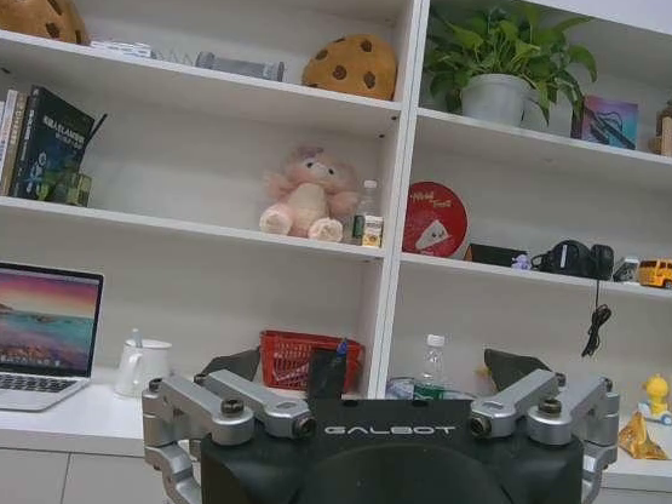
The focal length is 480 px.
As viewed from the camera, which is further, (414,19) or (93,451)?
(414,19)

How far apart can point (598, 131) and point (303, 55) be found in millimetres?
830

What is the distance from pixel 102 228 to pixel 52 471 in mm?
710

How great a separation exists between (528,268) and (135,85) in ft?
3.484

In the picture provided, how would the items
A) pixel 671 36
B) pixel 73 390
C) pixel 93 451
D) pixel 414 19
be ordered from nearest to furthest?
pixel 93 451 → pixel 73 390 → pixel 414 19 → pixel 671 36

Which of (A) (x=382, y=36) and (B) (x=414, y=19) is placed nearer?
(B) (x=414, y=19)

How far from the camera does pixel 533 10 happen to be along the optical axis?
3.773 feet

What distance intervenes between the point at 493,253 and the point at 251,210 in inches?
26.01

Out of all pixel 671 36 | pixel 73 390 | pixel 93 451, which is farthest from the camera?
pixel 671 36

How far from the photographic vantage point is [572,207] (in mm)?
1405

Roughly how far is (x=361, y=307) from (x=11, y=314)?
2.528 feet

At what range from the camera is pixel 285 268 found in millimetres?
1281

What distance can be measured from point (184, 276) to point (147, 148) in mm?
352

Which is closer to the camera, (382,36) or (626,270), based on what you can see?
(626,270)

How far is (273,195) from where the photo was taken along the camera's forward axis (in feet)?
3.908

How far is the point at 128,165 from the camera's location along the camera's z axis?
1249 mm

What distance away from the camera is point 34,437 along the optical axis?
65.3 cm

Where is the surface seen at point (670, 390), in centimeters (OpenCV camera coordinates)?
(94.9, 39.4, 131.1)

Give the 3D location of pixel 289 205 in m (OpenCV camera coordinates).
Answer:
(-0.112, -0.114, 1.168)

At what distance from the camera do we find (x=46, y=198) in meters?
1.106

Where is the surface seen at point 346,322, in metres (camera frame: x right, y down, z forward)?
(0.030, 0.193, 1.293)

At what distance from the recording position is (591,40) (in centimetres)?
127.8

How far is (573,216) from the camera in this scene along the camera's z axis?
1404 mm
